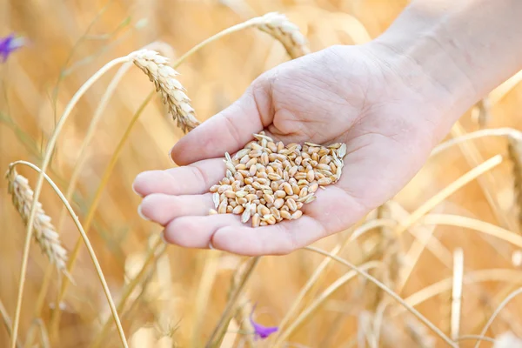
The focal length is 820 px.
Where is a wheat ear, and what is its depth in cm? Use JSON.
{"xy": [41, 219], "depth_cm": 42.8}
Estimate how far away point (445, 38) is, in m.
0.590
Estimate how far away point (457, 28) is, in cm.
59.1
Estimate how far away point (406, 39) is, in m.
0.601
